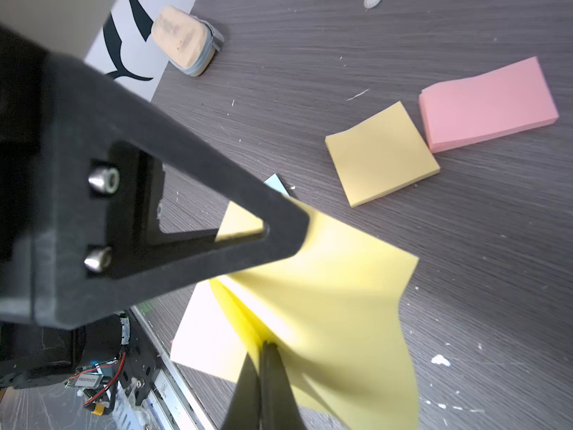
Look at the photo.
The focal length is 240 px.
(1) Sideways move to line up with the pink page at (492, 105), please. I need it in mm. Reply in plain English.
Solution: To be in line with the pink page at (492, 105), the fingertips should slide 174 mm to the right.
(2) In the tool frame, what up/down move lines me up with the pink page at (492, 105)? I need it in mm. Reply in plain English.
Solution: In the gripper's own frame, the vertical correction needed to align with the pink page at (492, 105) is 77 mm up.
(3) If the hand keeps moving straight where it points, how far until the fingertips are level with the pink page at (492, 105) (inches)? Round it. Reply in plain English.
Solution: In the gripper's forward direction, the gap from the tips to the pink page at (492, 105) measures 6 in.
